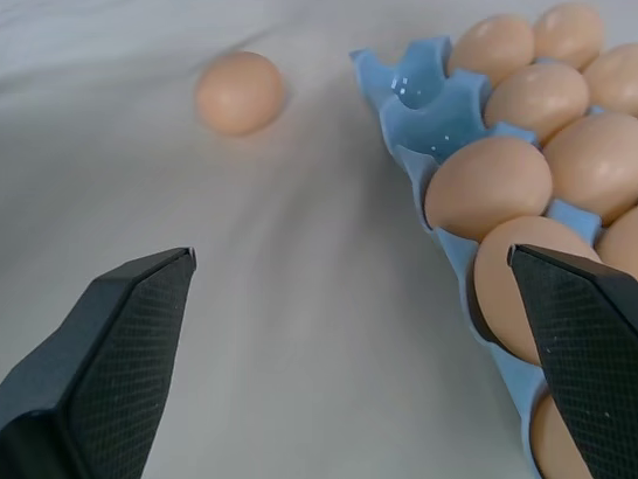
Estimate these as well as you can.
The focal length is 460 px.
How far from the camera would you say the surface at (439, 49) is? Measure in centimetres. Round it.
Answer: Its depth is about 25 cm.
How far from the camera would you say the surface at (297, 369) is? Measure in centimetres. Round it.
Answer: Its depth is about 17 cm.
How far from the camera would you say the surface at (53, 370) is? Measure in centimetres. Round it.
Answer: Its depth is about 6 cm.
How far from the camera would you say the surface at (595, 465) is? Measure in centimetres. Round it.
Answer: Its depth is about 7 cm.
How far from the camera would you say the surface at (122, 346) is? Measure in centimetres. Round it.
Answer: Its depth is about 7 cm.
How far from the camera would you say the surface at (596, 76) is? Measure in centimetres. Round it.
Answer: Its depth is about 22 cm.
